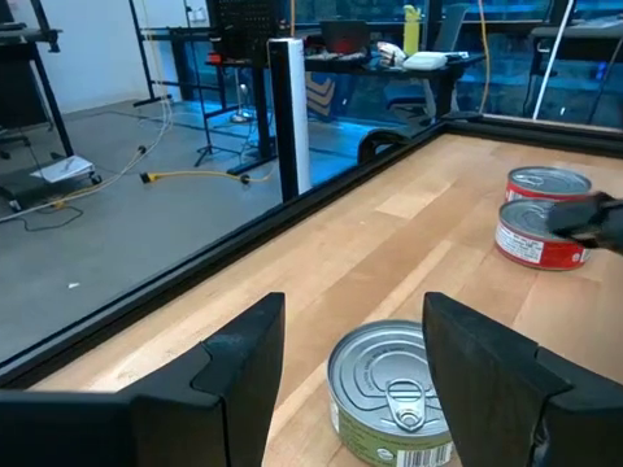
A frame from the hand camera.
How far is it from the surface at (96, 257) over to the surface at (323, 249)? Roughly is fine. 2.16 meters.
Which one's nearer, the surface at (109, 190) or the surface at (323, 249)? The surface at (323, 249).
Camera distance of the surface at (371, 187)? Roughly is fine. 0.55 meters.
